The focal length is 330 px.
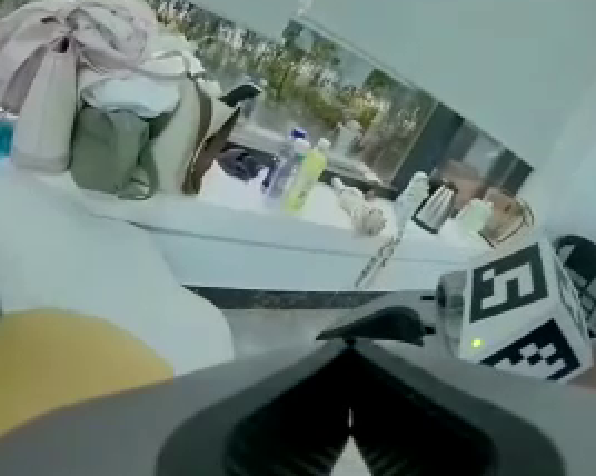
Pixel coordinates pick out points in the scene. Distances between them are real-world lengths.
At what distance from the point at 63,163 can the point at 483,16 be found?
136.6cm

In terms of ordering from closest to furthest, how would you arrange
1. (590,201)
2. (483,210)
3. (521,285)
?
(521,285), (483,210), (590,201)

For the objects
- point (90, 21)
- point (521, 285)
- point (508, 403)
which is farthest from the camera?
point (90, 21)

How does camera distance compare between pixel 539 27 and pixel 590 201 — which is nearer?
pixel 539 27

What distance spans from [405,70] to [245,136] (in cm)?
58.7

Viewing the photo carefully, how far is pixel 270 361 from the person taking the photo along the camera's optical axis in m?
0.101

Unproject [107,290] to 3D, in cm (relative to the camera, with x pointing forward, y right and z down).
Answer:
(63.4, -36.9, 10.9)

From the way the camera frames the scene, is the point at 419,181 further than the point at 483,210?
No

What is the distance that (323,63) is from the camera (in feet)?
3.373

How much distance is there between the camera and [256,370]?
95 millimetres

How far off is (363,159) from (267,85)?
58.3 cm

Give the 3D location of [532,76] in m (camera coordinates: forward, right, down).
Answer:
(1.221, 1.102, -0.740)

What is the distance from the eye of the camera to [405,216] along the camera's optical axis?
126.3cm

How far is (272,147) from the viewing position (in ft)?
3.625

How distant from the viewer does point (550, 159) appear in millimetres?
1721

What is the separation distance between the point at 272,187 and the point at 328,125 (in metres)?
0.421

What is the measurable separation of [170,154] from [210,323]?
0.368m

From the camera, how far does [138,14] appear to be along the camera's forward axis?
657 millimetres

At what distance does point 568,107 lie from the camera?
1.499m

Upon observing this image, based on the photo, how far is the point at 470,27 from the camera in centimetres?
94.8

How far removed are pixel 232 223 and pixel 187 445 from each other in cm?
84.1

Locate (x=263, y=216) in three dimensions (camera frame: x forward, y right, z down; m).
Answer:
(0.910, -0.093, -0.056)
